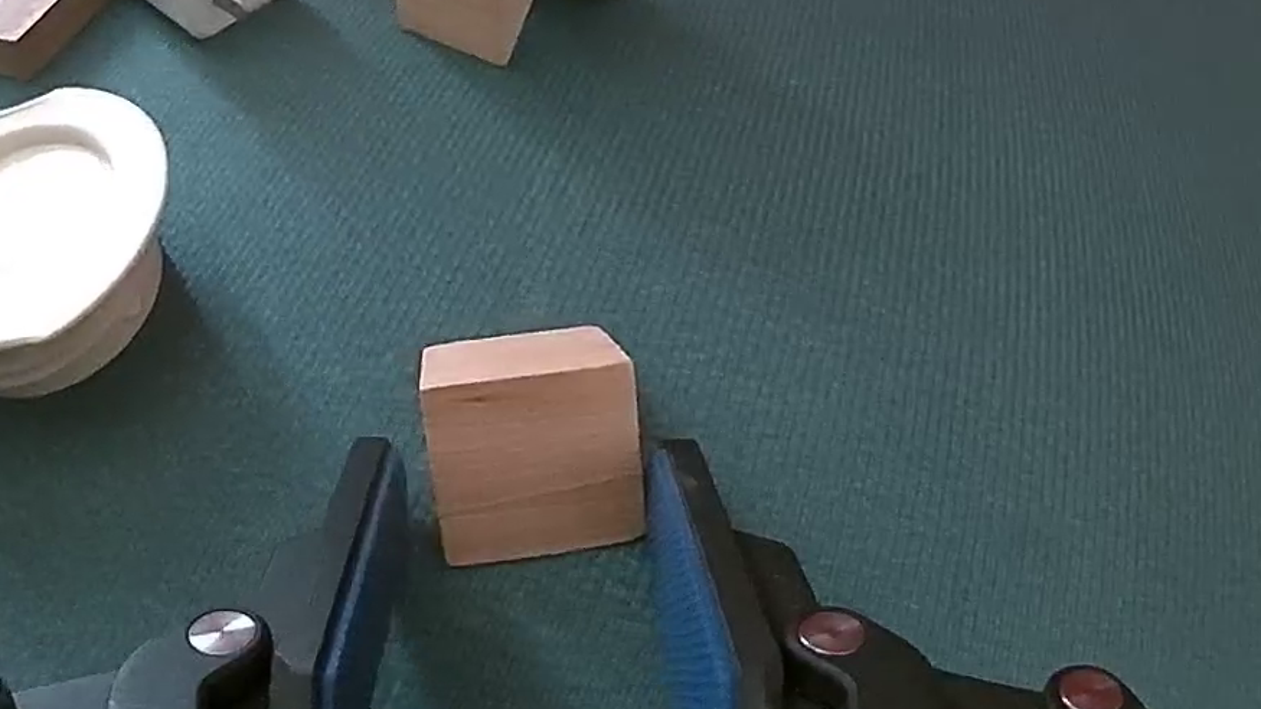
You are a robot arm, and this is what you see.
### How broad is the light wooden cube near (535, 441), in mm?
approx. 29 millimeters

